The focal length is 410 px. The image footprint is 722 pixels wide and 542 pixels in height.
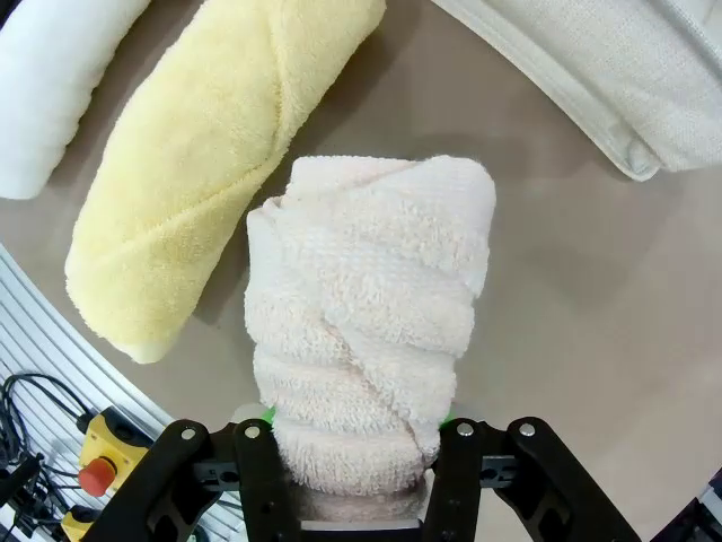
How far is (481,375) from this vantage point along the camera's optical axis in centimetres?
23.9

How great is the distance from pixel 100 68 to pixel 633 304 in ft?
1.204

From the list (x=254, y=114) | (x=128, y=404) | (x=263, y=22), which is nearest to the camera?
(x=263, y=22)

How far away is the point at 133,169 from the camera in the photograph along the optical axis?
0.153 metres

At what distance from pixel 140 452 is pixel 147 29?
0.427 meters

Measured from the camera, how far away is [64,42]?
151 mm

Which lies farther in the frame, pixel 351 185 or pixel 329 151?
pixel 329 151

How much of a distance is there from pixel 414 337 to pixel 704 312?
0.272 metres

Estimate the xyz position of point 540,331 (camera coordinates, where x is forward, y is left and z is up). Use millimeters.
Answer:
(233, -109, -32)

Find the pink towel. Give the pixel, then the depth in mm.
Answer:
(367,306), 97 mm

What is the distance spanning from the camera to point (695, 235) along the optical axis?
0.215 m

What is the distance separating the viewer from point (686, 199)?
0.211 m

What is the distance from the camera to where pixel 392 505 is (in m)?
0.104

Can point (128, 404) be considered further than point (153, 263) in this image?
Yes

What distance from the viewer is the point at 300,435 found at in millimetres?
103

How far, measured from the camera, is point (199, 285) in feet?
0.653

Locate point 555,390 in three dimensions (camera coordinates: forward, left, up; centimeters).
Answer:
(24.0, -12.6, -7.2)

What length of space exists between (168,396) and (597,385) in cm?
29.1

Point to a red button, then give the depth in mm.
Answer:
(96, 479), 340 mm
